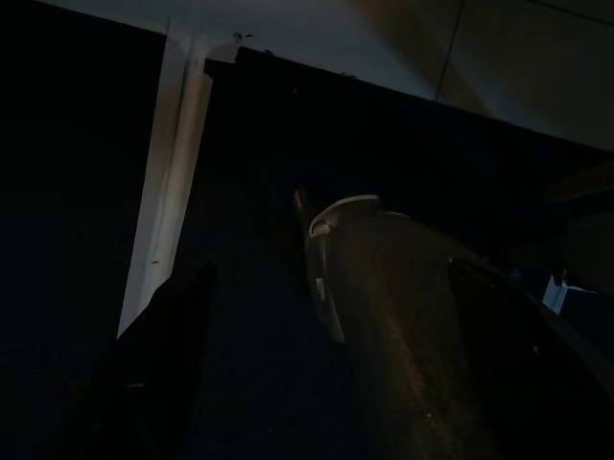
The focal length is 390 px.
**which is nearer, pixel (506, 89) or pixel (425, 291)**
Pixel (425, 291).

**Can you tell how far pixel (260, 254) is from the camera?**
555 millimeters.

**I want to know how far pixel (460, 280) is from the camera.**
102 millimeters.

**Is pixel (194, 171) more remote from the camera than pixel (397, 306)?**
Yes.

